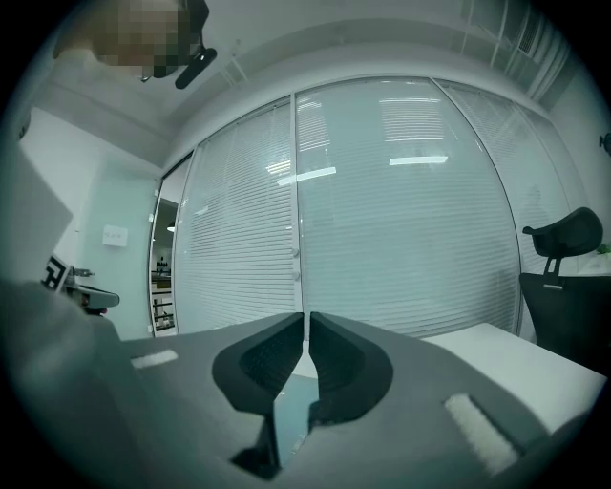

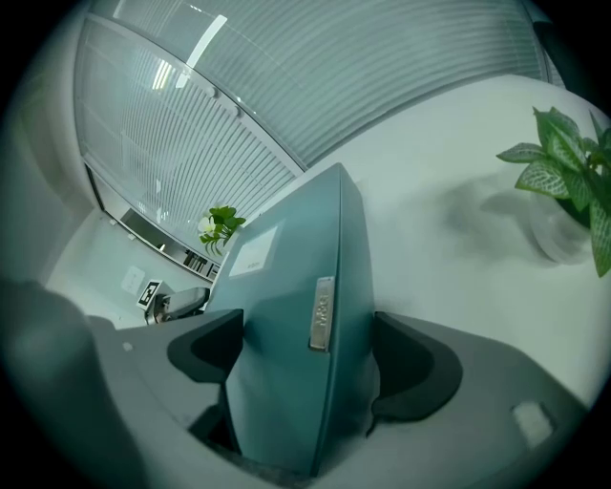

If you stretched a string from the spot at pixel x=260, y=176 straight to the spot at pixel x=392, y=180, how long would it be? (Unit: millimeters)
about 458 mm
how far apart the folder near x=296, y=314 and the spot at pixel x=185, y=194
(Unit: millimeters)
about 835 mm
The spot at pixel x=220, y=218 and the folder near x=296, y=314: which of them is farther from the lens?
the spot at pixel x=220, y=218
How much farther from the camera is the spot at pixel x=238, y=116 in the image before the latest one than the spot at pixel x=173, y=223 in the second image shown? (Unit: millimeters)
146 mm
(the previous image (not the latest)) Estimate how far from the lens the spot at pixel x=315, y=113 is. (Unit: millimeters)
about 701 mm
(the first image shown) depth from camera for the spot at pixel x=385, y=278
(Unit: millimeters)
about 490 mm
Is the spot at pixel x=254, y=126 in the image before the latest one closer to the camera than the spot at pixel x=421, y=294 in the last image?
no
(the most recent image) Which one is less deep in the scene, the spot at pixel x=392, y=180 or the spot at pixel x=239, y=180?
the spot at pixel x=392, y=180
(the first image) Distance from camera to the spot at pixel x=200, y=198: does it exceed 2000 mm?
no
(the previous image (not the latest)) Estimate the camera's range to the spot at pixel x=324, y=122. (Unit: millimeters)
about 671 mm
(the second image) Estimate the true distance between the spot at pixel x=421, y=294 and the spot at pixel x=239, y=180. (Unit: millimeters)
about 615 mm
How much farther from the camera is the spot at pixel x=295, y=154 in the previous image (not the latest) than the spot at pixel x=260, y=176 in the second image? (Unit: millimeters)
201 mm
